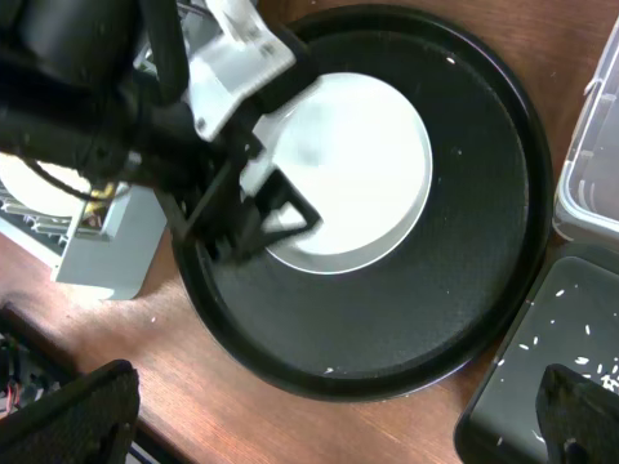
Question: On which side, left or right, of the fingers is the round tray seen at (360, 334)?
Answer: right

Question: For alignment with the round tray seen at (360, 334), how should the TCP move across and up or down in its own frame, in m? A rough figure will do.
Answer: 0.02 to the right, 0.17 down

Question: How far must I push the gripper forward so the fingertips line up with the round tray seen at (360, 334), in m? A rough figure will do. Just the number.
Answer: 0.23

